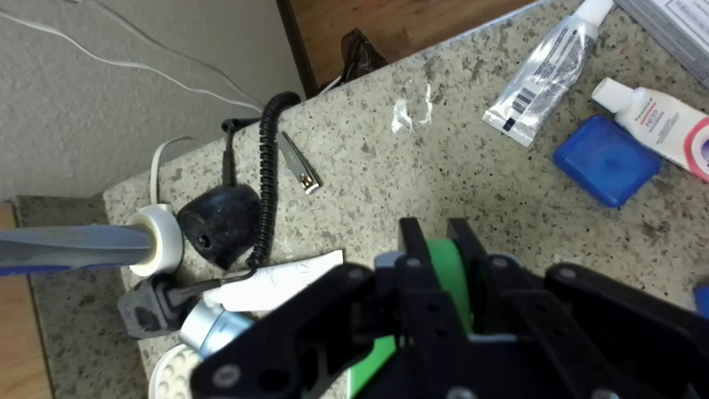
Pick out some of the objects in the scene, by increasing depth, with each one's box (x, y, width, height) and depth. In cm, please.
- white tube: [592, 78, 117, 104], 25.3 cm
- blue dental floss container: [553, 115, 107, 92], 25.5 cm
- white tube: [482, 0, 132, 147], 27.9 cm
- white tube: [203, 250, 140, 62], 30.6 cm
- black charger: [177, 119, 83, 151], 30.8 cm
- black power adapter: [177, 92, 123, 186], 30.9 cm
- nail clipper: [276, 131, 45, 64], 31.5 cm
- black power adapter: [117, 274, 105, 66], 32.0 cm
- white soap dish: [148, 344, 53, 55], 34.3 cm

